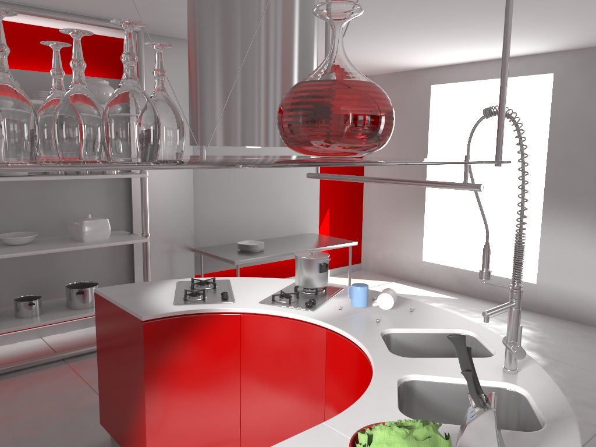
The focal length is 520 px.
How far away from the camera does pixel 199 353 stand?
98.2 inches

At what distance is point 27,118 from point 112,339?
237 cm

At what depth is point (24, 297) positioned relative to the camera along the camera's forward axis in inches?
151

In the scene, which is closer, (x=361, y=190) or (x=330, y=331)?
(x=330, y=331)

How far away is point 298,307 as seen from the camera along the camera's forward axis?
2.49 m

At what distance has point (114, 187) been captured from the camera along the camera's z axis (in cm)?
443

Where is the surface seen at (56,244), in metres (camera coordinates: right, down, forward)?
(-1.77, 0.16, 3.78)

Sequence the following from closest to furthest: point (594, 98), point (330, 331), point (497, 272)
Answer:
point (330, 331) → point (594, 98) → point (497, 272)

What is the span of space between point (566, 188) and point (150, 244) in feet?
13.1

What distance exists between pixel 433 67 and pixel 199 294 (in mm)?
4523

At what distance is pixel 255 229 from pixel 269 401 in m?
3.09

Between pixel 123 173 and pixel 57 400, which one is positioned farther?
pixel 123 173

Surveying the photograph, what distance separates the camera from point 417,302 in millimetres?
2611

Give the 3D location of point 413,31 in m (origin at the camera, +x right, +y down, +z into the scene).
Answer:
(0.94, -1.56, 4.19)

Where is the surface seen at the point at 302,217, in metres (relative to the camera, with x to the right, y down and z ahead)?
(0.06, -0.07, 5.91)

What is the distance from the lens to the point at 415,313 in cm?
244

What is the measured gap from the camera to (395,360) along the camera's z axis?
189cm

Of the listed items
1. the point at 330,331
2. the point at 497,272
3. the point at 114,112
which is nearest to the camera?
the point at 114,112

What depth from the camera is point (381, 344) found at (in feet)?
6.70

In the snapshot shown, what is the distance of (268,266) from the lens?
6039 mm

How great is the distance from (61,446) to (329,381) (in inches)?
64.4

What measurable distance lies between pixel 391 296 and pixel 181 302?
1.02 m
